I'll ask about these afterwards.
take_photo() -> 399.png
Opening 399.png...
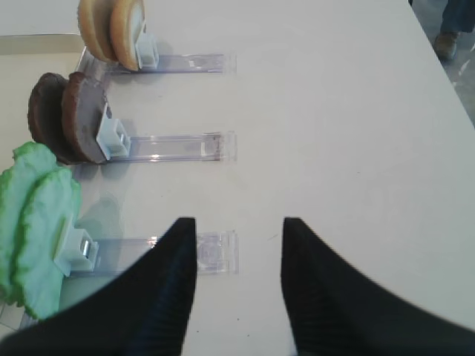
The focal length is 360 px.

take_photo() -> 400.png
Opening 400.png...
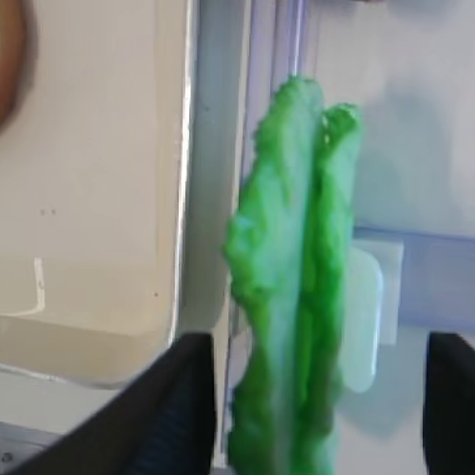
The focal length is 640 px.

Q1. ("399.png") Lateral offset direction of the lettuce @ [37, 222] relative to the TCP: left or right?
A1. left

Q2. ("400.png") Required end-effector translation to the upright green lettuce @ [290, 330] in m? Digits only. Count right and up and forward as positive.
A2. -0.005, +0.018, +0.002

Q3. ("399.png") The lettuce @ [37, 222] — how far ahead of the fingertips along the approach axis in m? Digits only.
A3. 0.122

